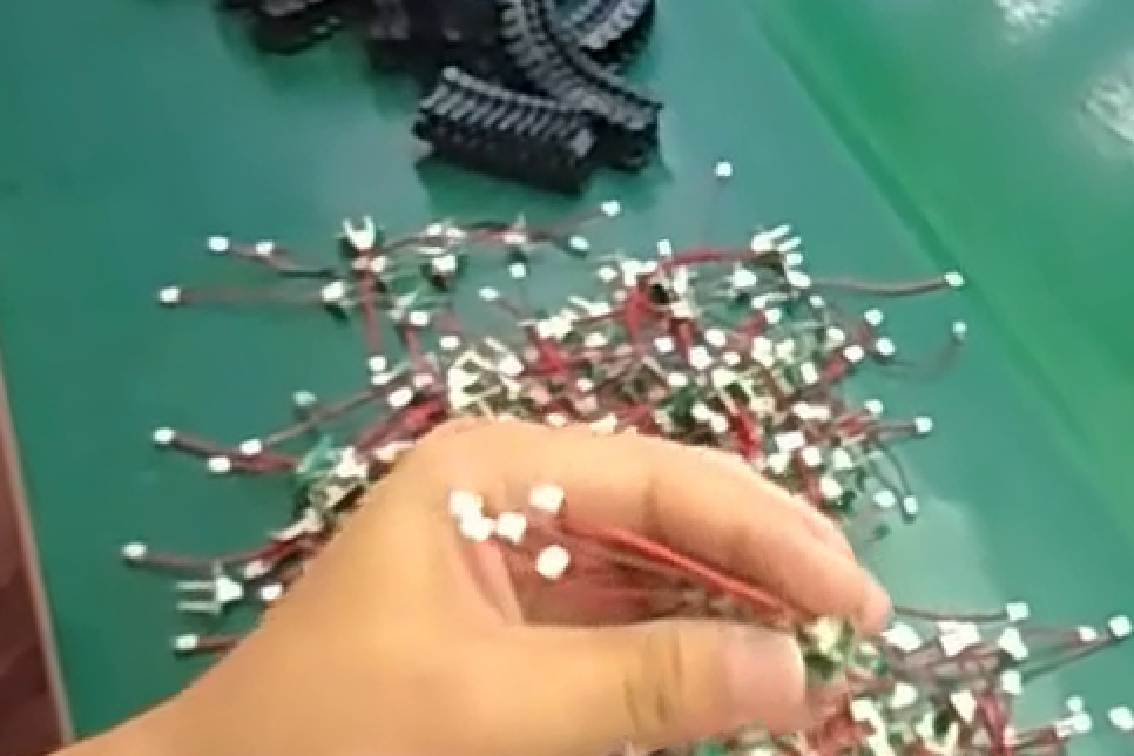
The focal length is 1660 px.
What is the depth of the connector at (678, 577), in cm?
30.0
